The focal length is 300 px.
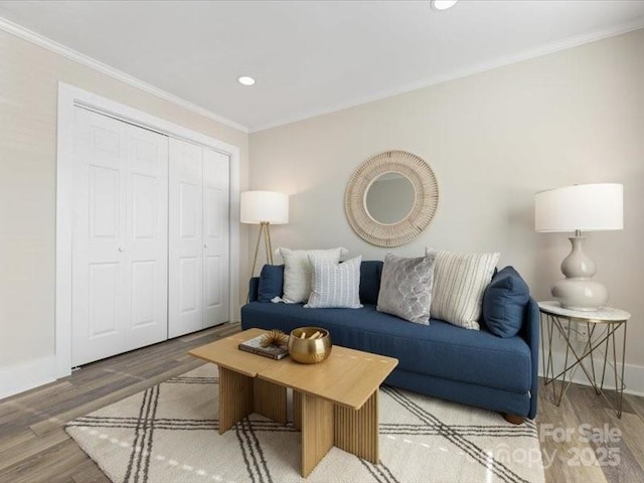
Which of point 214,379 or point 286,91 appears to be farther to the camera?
point 286,91

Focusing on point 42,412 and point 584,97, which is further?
point 584,97

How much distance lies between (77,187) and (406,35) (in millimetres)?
2661

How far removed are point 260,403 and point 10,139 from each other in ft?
7.67

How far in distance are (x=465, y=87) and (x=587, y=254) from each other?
1572mm

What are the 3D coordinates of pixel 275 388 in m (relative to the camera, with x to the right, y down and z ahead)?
(-0.26, 0.82, 1.68)

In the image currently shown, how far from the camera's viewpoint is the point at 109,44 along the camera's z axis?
216cm

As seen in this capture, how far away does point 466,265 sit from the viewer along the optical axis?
2.08m

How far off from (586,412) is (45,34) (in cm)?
421

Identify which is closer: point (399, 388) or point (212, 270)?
point (399, 388)

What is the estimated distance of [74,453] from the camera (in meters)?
1.42

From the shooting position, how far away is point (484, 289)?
199 centimetres

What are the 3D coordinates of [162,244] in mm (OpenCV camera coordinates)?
(-1542, 24, 2918)

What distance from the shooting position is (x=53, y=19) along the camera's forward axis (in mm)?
1933

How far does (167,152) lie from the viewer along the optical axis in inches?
116

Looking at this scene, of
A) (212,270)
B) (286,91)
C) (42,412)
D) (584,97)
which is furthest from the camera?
(212,270)

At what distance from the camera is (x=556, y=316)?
1.81 m

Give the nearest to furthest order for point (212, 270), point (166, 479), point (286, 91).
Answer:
point (166, 479)
point (286, 91)
point (212, 270)

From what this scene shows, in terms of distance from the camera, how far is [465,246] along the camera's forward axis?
8.23 feet

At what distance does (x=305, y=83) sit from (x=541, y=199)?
208 centimetres

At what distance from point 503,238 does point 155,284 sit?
308 cm

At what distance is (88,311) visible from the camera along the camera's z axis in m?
2.40

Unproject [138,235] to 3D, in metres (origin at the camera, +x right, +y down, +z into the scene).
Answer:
(-1.66, -0.05, 2.73)
